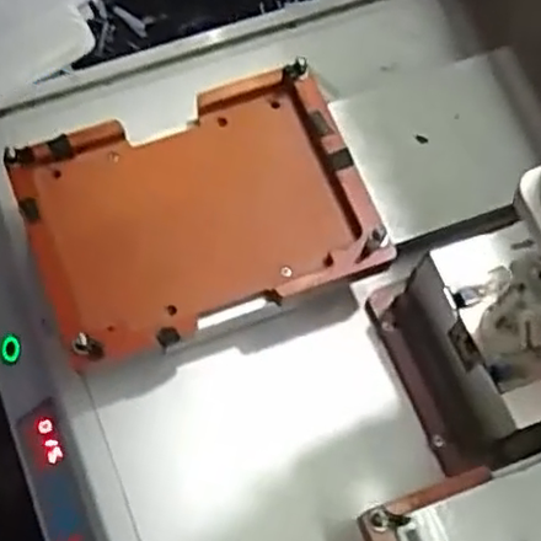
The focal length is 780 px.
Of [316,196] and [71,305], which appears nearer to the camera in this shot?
[71,305]

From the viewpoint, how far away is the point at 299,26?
2.157 ft

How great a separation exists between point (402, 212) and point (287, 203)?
0.293 feet

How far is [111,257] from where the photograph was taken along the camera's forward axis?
0.507 metres

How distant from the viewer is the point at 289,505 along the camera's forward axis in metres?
0.509

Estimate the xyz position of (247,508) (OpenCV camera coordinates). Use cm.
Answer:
(-1.5, 16.0, 51.2)

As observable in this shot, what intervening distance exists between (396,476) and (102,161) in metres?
0.291

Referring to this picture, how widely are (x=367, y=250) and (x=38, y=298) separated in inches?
9.11

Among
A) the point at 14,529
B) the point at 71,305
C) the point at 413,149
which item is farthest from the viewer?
the point at 14,529

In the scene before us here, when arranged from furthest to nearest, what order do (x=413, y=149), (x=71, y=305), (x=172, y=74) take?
(x=172, y=74) > (x=413, y=149) > (x=71, y=305)

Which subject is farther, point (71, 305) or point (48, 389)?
point (48, 389)

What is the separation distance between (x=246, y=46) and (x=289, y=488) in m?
0.355

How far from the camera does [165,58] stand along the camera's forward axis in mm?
644

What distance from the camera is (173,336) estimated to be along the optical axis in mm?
485

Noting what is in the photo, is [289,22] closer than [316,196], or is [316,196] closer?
[316,196]

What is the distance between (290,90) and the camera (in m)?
0.556

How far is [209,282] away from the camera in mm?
507

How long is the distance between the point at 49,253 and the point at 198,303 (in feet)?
0.326

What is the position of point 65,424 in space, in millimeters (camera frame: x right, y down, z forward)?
(-139, 104, 515)

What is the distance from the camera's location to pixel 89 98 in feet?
2.076

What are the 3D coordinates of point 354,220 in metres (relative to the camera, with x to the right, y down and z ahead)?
(0.055, -0.032, 0.525)

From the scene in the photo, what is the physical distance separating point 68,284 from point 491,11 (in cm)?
40.6

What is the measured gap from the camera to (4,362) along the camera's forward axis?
55.3 centimetres
